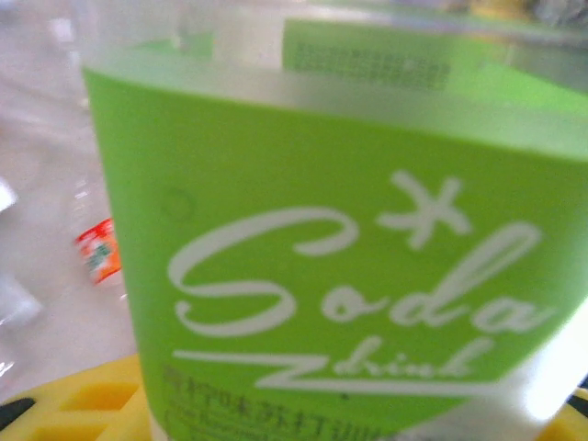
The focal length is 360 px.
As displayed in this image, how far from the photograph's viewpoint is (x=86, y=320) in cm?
29.2

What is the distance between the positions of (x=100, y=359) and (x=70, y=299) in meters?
0.056

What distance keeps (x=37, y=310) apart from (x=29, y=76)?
9.34 inches

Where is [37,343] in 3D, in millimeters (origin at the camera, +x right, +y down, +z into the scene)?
(-192, 93, 273)

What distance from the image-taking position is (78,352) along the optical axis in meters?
0.281

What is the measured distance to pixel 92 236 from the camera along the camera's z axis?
0.901 feet

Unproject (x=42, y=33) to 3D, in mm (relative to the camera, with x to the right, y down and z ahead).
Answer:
(-265, -202, 384)

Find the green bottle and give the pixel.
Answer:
(340, 257)

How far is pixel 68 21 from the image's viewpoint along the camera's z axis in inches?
14.06

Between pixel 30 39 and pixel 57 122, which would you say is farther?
pixel 30 39

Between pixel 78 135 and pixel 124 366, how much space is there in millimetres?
348

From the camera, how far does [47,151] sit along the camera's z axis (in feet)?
1.100

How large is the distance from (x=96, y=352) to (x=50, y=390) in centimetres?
25.8

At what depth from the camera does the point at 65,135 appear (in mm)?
348

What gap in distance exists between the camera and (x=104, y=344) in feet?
0.950

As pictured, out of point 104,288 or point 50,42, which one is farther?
point 50,42

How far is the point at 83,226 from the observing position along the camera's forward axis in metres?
0.320
